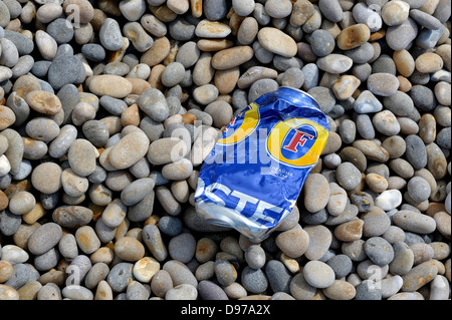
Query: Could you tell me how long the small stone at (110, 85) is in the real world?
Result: 1.4 inches.
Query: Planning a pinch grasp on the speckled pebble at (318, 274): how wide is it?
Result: 0.8 inches.
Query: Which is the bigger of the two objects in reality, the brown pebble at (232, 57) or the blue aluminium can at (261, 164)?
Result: The blue aluminium can.
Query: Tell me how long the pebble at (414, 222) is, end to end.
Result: 1.4 inches.
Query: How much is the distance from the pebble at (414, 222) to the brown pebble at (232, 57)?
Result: 8.2 inches.
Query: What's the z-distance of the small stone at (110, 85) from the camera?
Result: 26.0 inches.
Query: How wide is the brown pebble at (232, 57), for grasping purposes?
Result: 0.7 inches.
